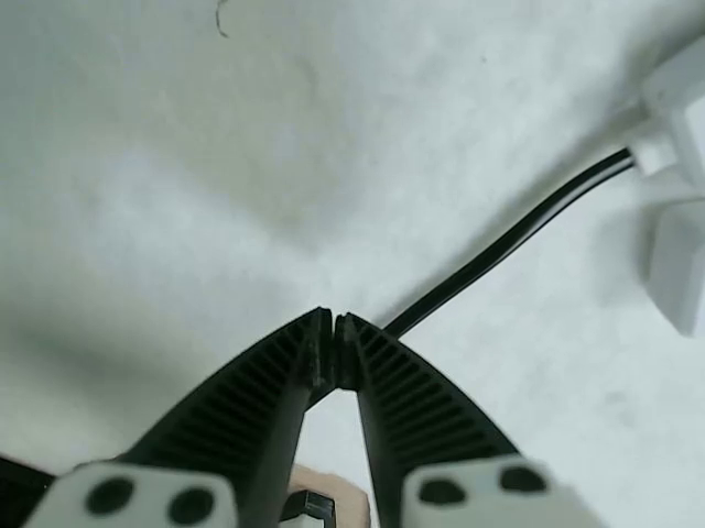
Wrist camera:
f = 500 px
- Give the depth of pixel (95, 249) relative to the camera. I need it in mm. Answer in JSON.
- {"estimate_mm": 149}
- Give the depth of pixel (172, 92) relative to the camera. I need it in mm. Answer in JSON.
- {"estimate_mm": 125}
- Give the depth of pixel (594, 334) relative to the camera. I need it in mm. Answer in JSON.
- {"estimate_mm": 152}
